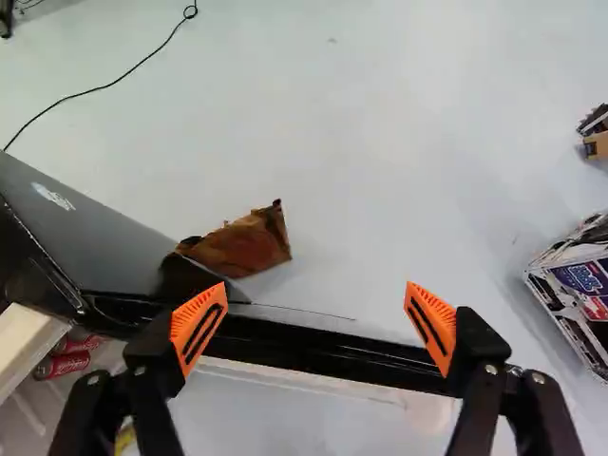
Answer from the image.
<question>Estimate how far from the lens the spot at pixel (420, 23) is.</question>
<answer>Roughly 1.619 m.</answer>
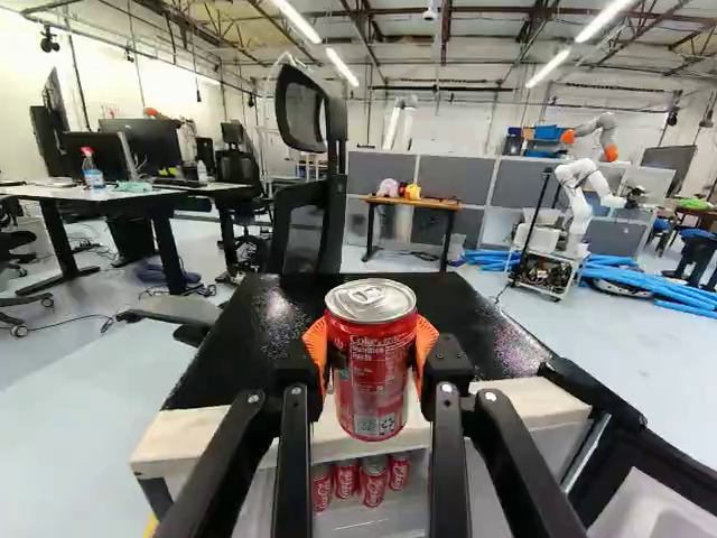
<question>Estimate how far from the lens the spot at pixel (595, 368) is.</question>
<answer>Roughly 1.610 m.</answer>
